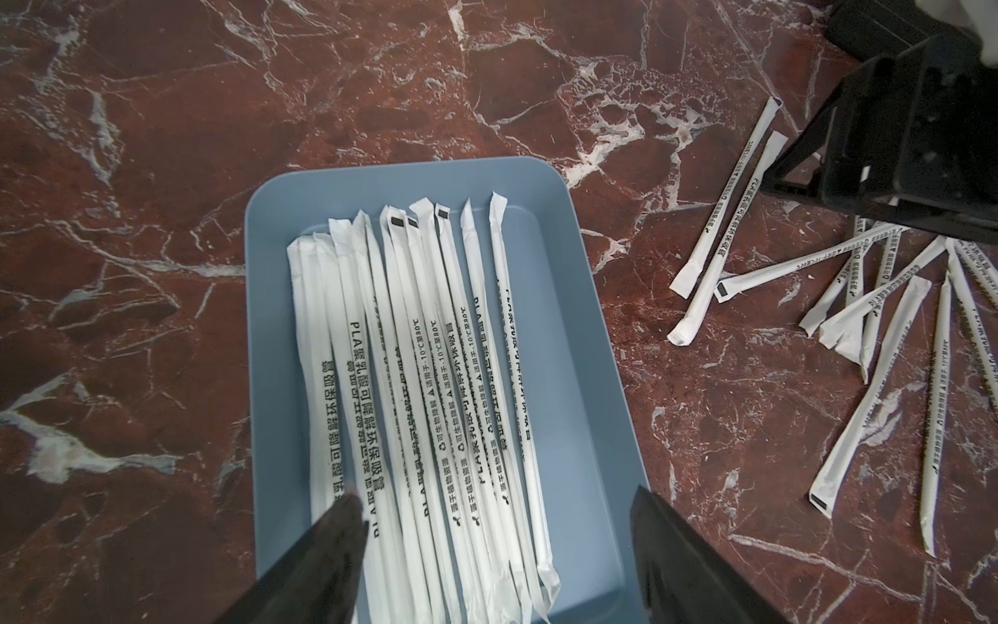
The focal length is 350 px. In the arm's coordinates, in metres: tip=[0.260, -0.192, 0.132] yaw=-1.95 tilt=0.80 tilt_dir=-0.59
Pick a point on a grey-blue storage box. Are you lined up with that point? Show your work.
Grey-blue storage box: pixel (583, 430)
Where the gripper would land if lowered straight down: (457, 468)
Error right in the image: about 0.080 m
Error up in the image: about 0.019 m
Image right, in the arm's axes = (cos(yaw), sin(yaw)) = (cos(-1.95), sin(-1.95)) = (-0.370, -0.929)
Image up, in the arm's axes = (-sin(yaw), cos(yaw)) = (0.929, -0.370)
Move = error right * image right + error up * image up = 0.080 * (-0.370, -0.929) + 0.019 * (0.929, -0.370) = (-0.012, -0.081) m
New position = tip + move = (0.260, -0.192) + (-0.012, -0.081) = (0.248, -0.273) m
Distance to move = sqrt((-0.012)^2 + (-0.081)^2) = 0.082 m
Lined up (within 0.02 m)? 0.082 >= 0.02, so no
